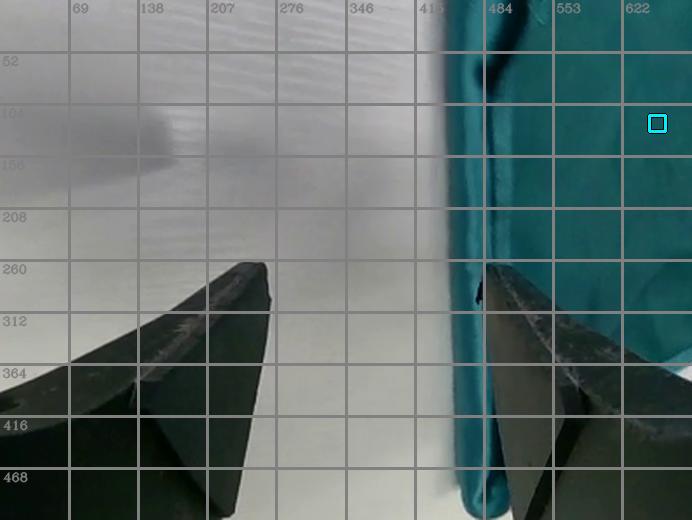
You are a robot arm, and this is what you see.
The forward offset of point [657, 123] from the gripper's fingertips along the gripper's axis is 4 in.
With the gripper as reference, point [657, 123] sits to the right.
